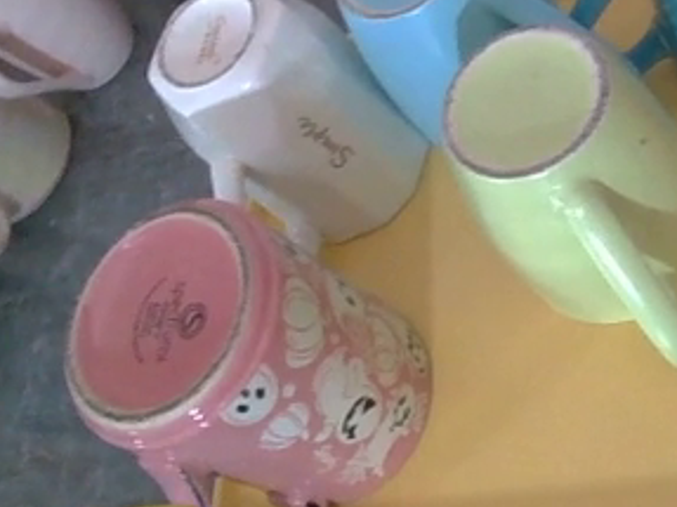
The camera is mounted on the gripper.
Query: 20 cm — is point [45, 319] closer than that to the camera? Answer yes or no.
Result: no
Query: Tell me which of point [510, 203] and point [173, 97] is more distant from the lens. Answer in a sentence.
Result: Point [173, 97] is the more distant one.
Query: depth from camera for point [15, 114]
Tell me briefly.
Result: About 53.4 cm from the camera.
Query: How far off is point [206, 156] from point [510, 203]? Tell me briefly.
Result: About 14.9 cm.
